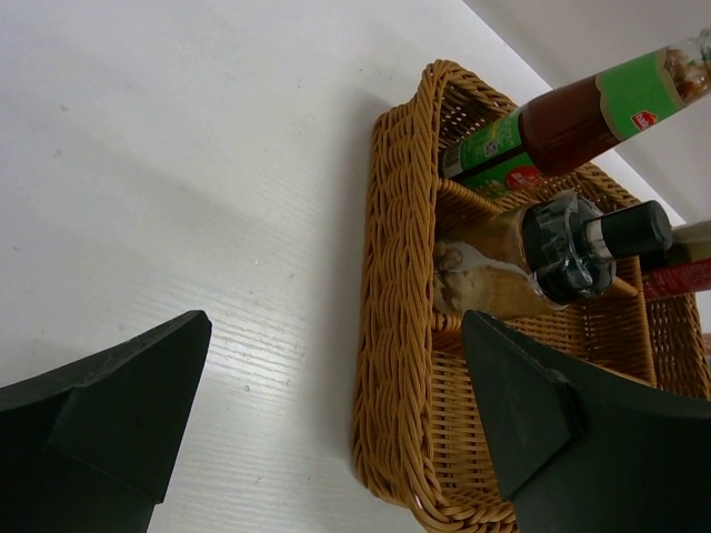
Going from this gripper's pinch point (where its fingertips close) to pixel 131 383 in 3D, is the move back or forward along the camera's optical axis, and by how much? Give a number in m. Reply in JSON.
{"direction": "back", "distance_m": 0.050}

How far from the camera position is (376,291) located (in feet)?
0.873

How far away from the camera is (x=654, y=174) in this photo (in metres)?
0.675

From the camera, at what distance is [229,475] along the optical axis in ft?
0.688

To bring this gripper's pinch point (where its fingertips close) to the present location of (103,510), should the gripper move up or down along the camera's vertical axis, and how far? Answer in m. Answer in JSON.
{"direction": "down", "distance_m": 0.033}

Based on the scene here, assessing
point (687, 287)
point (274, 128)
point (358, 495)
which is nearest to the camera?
point (358, 495)

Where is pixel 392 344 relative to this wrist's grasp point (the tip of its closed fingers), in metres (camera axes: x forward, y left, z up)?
(0.088, -0.030, -0.023)

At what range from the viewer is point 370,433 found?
23.8cm

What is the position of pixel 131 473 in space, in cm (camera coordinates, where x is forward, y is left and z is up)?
(9.9, 5.0, -4.6)

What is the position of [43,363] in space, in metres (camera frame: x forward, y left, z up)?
(0.179, 0.127, -0.038)

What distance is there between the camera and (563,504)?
81 millimetres

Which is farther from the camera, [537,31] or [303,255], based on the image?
[537,31]

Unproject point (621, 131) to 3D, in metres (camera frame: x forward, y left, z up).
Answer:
(0.240, -0.153, 0.079)

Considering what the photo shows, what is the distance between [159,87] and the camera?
0.781 feet

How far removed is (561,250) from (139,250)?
0.210m

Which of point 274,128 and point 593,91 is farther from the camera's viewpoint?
point 274,128

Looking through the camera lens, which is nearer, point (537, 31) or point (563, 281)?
point (563, 281)

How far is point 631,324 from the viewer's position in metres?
0.383

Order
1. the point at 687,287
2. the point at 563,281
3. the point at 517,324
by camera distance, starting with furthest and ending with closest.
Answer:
the point at 687,287, the point at 517,324, the point at 563,281

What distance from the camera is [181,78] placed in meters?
0.247

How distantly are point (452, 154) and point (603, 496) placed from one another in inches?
10.97

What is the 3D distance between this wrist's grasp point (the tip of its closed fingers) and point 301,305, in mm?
108

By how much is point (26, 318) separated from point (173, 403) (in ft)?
0.340

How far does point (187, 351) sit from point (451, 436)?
0.703 ft

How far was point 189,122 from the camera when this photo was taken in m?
0.243

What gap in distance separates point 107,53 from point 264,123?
0.091 metres
